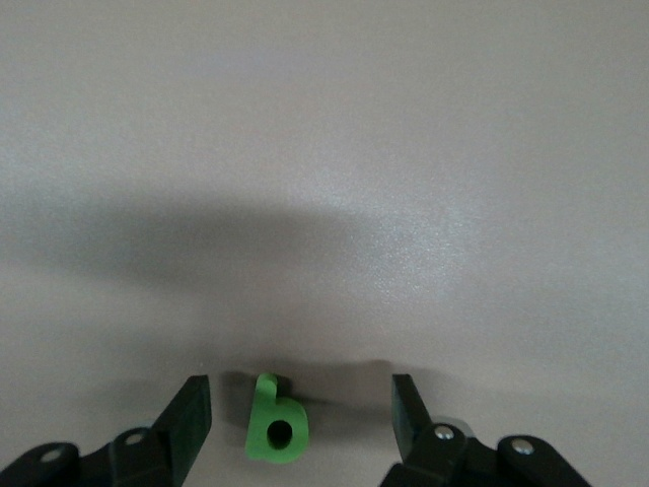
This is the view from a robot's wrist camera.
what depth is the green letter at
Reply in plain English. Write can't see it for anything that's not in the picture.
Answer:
It's roughly 6.2 in from the lens.
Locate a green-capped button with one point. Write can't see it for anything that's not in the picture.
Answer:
can't see it
